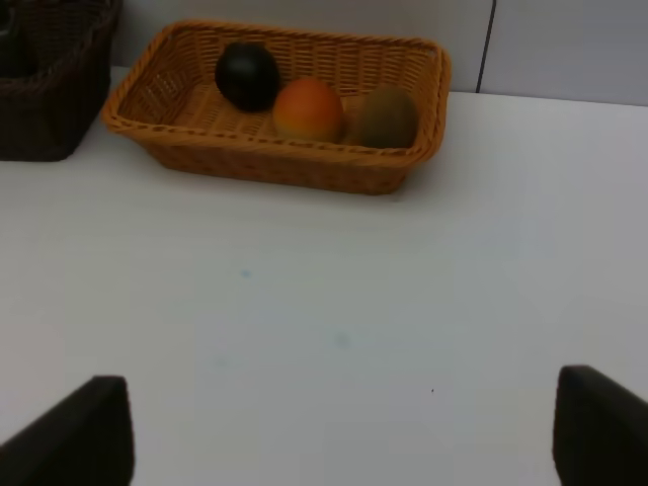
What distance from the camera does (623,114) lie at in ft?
2.066

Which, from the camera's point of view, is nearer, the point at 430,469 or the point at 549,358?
the point at 430,469

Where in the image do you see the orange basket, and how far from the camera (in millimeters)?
(274, 167), 535 millimeters

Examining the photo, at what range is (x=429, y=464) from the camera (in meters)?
0.383

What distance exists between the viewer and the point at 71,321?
1.511 ft

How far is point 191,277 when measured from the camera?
48.9cm

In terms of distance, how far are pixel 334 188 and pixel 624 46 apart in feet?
1.045

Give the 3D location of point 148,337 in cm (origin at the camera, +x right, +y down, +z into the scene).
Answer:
(-13.0, 6.8, 45.0)

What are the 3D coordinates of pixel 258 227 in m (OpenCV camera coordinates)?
(-0.058, -0.015, 0.527)

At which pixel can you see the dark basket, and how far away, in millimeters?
(50, 101), 538 millimeters

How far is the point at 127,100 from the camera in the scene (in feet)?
1.827

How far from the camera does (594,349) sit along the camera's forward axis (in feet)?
1.441

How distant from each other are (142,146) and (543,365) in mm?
374

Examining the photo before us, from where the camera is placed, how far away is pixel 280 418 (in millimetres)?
405

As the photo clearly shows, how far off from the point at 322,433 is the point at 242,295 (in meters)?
0.130

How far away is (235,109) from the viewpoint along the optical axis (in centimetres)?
63.6

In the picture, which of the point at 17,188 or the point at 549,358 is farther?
the point at 17,188

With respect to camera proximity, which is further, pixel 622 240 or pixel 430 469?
pixel 622 240

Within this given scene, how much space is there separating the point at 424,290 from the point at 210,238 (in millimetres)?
183
